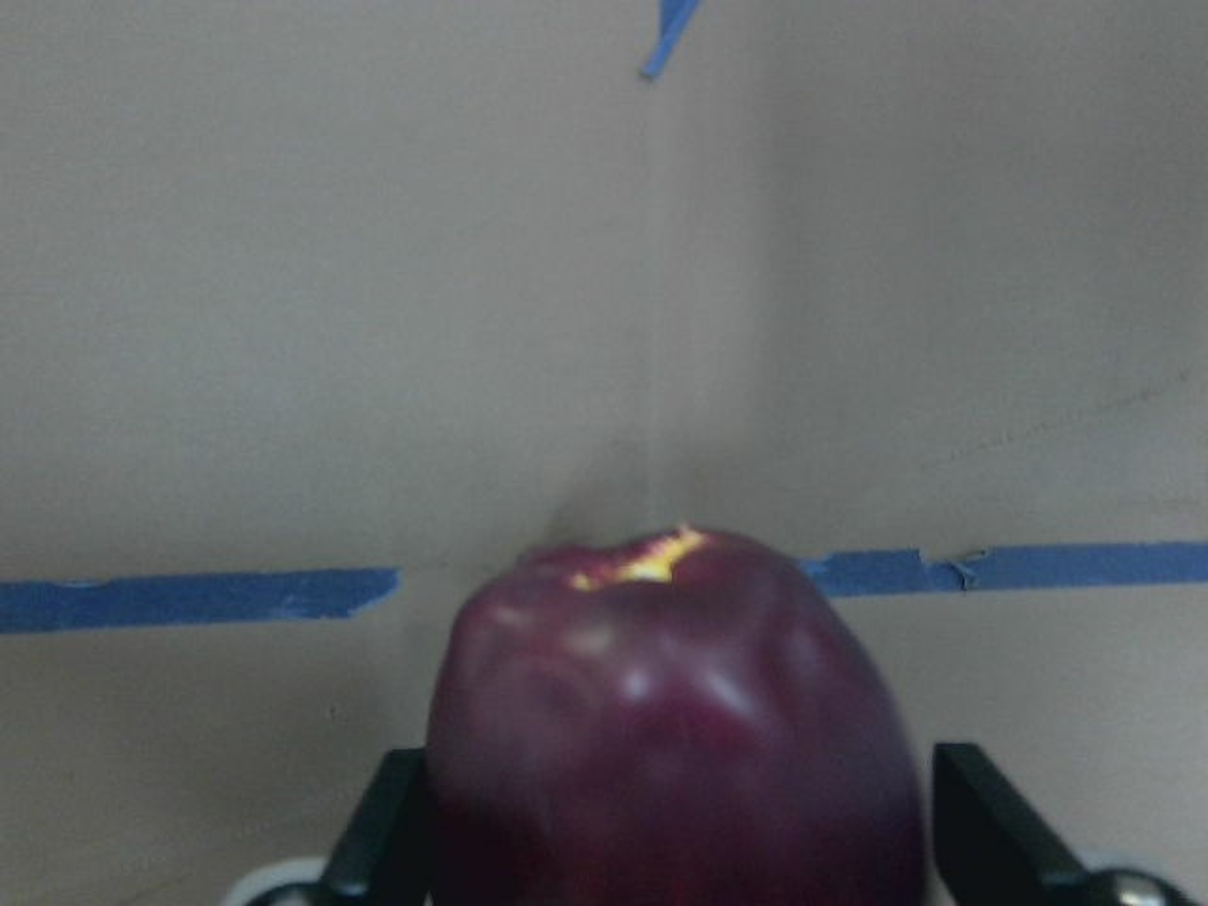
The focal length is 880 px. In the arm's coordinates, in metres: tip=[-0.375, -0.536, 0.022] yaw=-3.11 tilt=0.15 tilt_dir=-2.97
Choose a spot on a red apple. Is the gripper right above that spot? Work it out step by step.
Red apple: at (665, 727)
Going straight down, the gripper lands at: (677, 770)
Offset right in the image: about -0.006 m
Offset up in the image: about 0.015 m
Image right, in the arm's axes = (cos(yaw), sin(yaw)) = (cos(-3.11), sin(-3.11)) = (-1.000, -0.032)
Image up, in the arm's axes = (-sin(yaw), cos(yaw)) = (0.032, -1.000)
Move = offset right * image right + offset up * image up = -0.006 * (-1.000, -0.032) + 0.015 * (0.032, -1.000) = (0.006, -0.015) m
Target = tip + move = (-0.375, -0.536) + (0.006, -0.015) = (-0.369, -0.551) m
Length of the move = sqrt(0.006^2 + (-0.015)^2) = 0.016 m
Lined up (within 0.02 m)? 0.016 < 0.02, so yes
